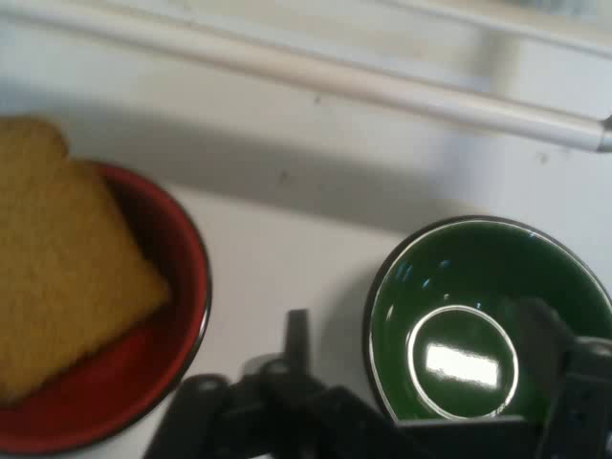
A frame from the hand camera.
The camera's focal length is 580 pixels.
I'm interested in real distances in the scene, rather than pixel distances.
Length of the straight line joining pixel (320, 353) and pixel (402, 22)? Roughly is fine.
~28 cm
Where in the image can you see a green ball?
No green ball visible
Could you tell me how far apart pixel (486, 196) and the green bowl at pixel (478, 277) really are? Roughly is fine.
~8 cm
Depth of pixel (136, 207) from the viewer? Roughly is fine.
~33 cm
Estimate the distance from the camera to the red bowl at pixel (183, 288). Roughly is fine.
~33 cm
